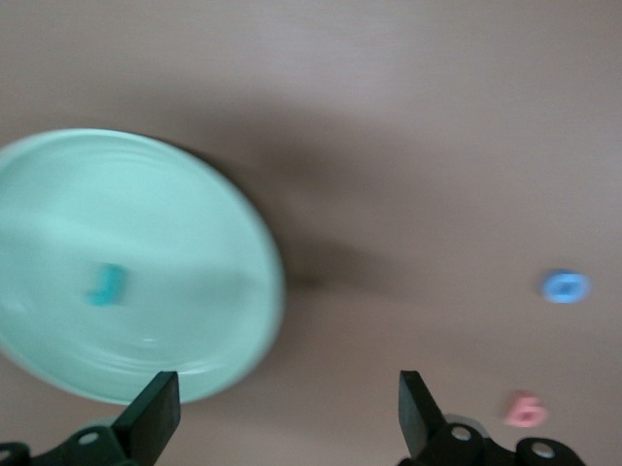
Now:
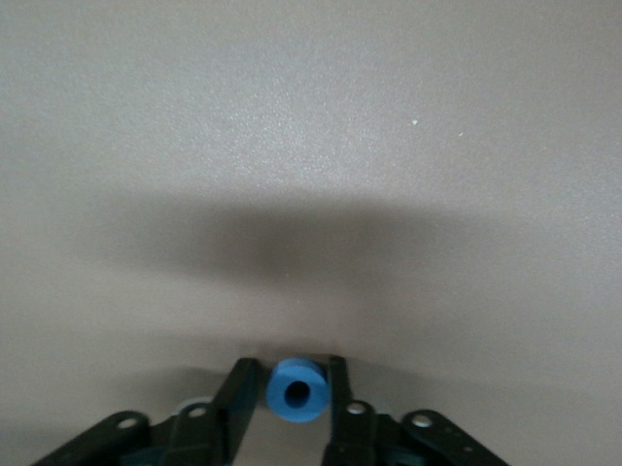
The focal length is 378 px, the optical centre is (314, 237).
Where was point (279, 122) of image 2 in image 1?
[594, 131]
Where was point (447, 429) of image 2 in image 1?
on the gripper
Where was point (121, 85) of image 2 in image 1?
[512, 95]
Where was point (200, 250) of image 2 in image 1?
[522, 199]
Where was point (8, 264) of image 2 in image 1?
[409, 192]
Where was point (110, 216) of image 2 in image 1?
[478, 172]
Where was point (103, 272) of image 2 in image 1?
[463, 204]
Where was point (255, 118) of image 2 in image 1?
[581, 126]
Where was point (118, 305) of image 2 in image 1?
[464, 223]
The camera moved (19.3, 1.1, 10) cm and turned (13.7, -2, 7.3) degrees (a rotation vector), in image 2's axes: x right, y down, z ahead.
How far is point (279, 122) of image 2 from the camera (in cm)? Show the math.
In image 1: (594, 131)
Lens distortion: small
With the camera's turn undone = (594, 131) rotated by (-13.7, 2, -7.3) degrees = (591, 188)
Parallax in x = 591 - 279 = 312 px
Pixels from centre = 591 - 314 = 277 px
Depth = (focal length · move right - pixels from centre · move ahead) / parallax = (378 · 19.3 - 277 · 10) / 312 = (7295.4 - 2770) / 312 = 4525.4 / 312 = 14.5 cm
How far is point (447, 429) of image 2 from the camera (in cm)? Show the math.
In image 1: it moves with the camera, so can't triangulate
Depth ≈ 10.5 cm
